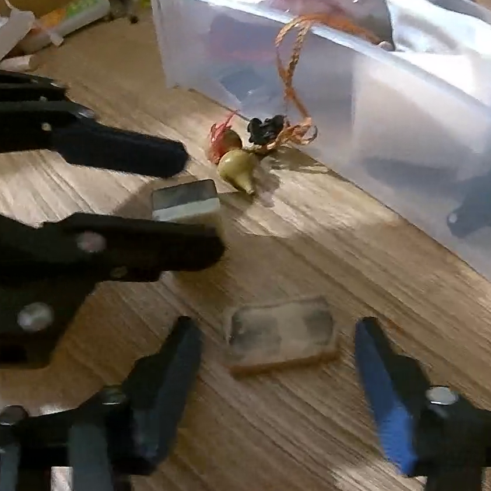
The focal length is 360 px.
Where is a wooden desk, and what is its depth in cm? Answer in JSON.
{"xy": [293, 480], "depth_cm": 10.0}
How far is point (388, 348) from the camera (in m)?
0.099
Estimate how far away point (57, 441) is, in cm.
6.2
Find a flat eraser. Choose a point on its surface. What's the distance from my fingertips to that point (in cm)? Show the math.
Where the fingertips would meet: pixel (277, 337), depth ≈ 12.9 cm
Flat eraser: pixel (281, 334), depth ≈ 12.1 cm
Forward = object depth - fingertip depth = 12.1 - 12.9 = -0.8 cm
Right of the fingertips ≈ 0.1 cm
Down from the fingertips ≈ -0.3 cm
Straight-line distance = √(forward² + right² + down²) = √((-0.8)² + 0.1² + (-0.3)²) = 0.9 cm
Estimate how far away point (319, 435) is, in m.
0.110
